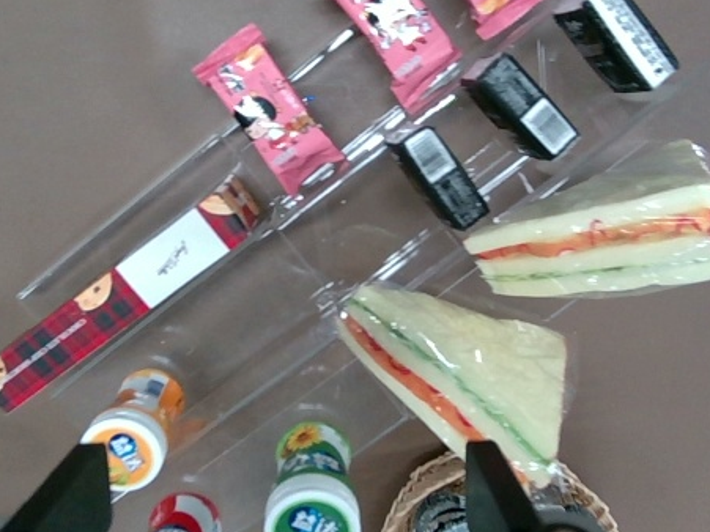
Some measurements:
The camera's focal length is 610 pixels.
[request] Give me the range from the camera to the spot at pixel (334, 103). (Unit: cm)
[reply] Around 51.1 centimeters.
[request] Give me the range from the camera to the spot at pixel (621, 192). (Unit: cm)
[reply] Around 32.6 centimeters.
[request] Give me the range from the camera to the spot at pixel (421, 457). (Unit: cm)
[reply] Around 59.9 centimeters.
[request] Give me the range from the camera to the spot at pixel (455, 136). (Unit: cm)
[reply] Around 51.5 centimeters.
[request] Give me the range from the camera to the spot at pixel (328, 166). (Unit: cm)
[reply] Around 47.8 centimeters.
[request] Give me the range from the camera to the spot at pixel (258, 38). (Unit: cm)
[reply] Around 45.0 centimeters.
